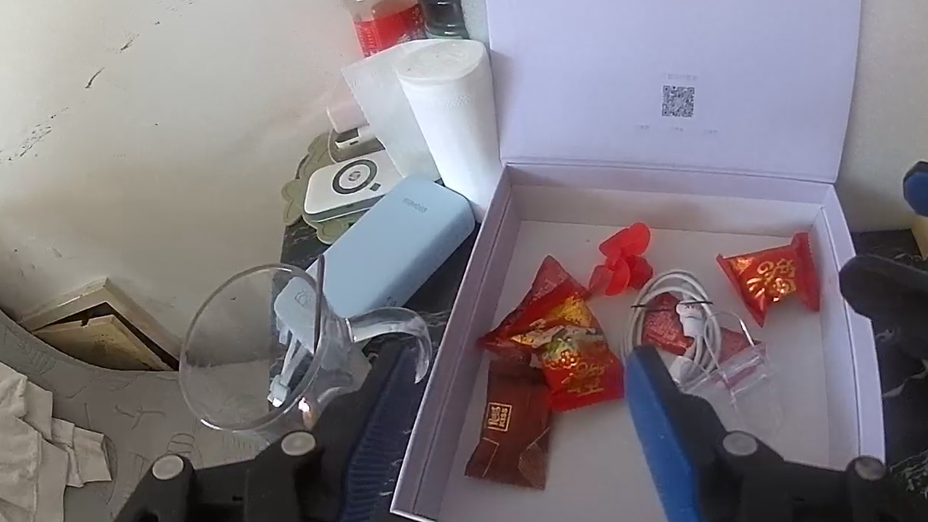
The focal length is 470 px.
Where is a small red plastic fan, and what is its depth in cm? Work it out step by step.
Location: (621, 258)
Edges: (618, 230), (621, 294)
Size in the image = √((621 - 618)² + (294 - 230)²) = 64 px
True size ≈ 4.1 cm
Distance from the camera = focal length × true size / size in the image = 470 × 4.1 / 64 = 30.1 cm
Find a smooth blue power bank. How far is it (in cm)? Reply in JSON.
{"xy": [393, 251], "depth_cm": 30.8}
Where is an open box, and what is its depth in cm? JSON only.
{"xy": [853, 346], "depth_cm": 20.0}
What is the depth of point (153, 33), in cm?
32.7
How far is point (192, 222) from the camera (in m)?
0.49
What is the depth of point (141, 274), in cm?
52.9
